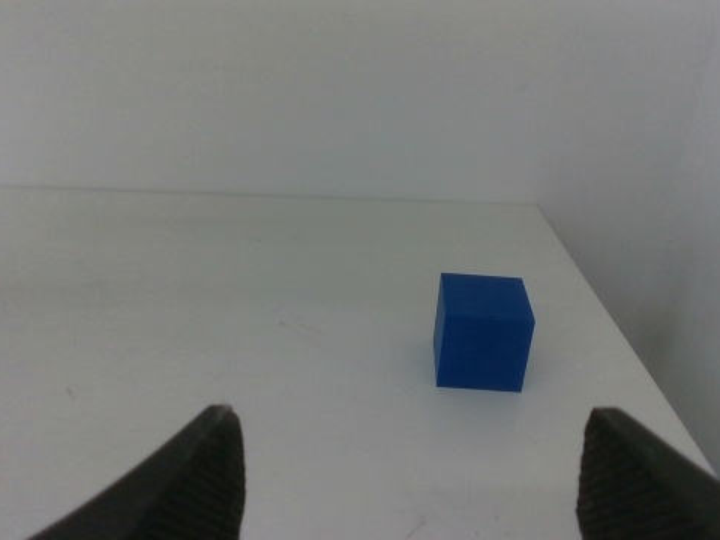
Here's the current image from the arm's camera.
Please check if the fingers are aligned to the small solid deep-blue cube at pixel 480,330 within 50 millimetres. Yes or no?
Answer:
No
If we only count the gripper's forward direction, how far is the small solid deep-blue cube at pixel 480,330 from the fingertips (millimetres)? A rough figure will do.
Answer:
237 millimetres.
